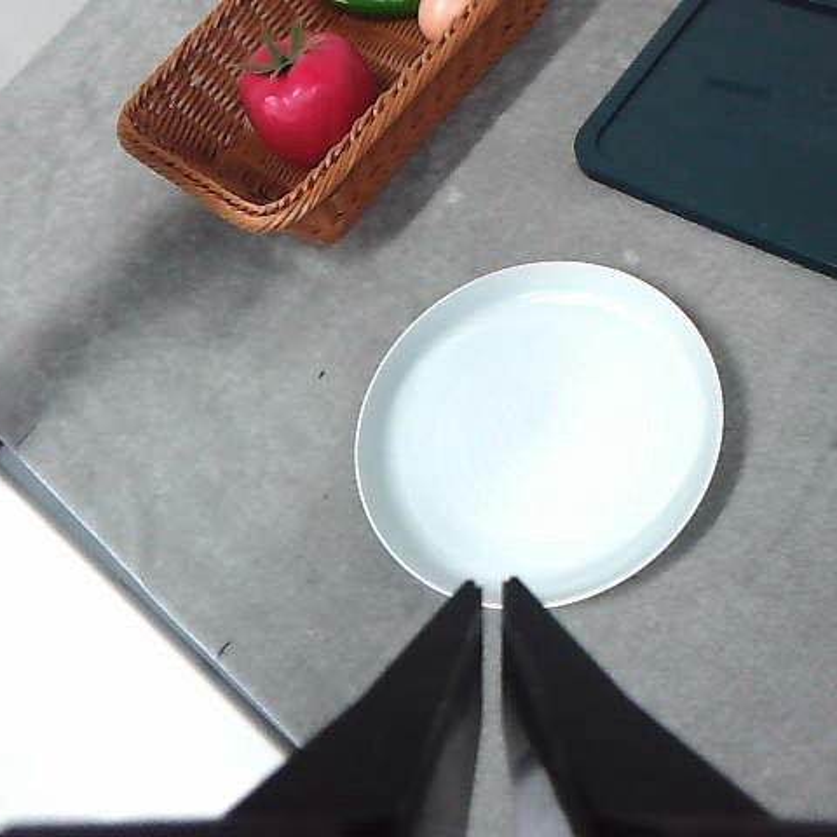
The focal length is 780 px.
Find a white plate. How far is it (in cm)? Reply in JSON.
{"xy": [537, 443], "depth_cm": 39.6}
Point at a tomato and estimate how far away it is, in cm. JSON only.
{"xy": [306, 86], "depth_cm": 47.9}
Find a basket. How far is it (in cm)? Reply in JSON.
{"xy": [185, 126], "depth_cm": 54.7}
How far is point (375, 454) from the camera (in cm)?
41.5
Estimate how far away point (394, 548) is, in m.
0.384
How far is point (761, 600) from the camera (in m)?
0.338
